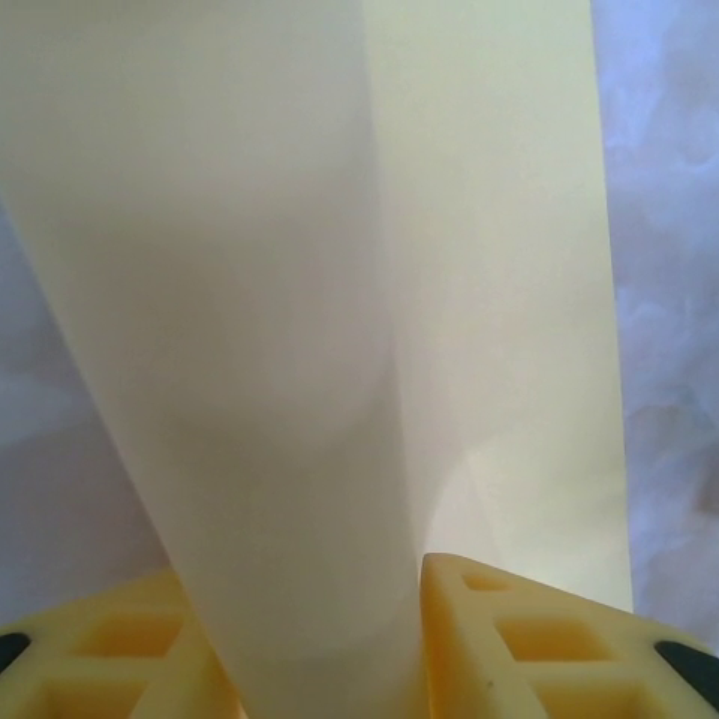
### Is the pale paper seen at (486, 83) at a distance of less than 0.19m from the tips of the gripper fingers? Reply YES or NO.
YES

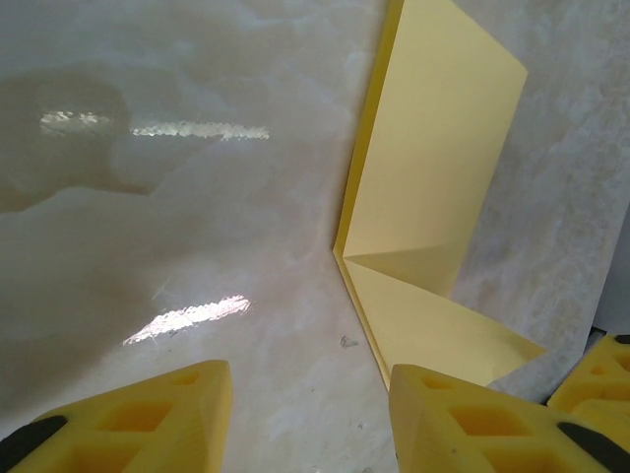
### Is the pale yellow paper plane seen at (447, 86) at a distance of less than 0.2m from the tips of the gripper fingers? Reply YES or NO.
YES

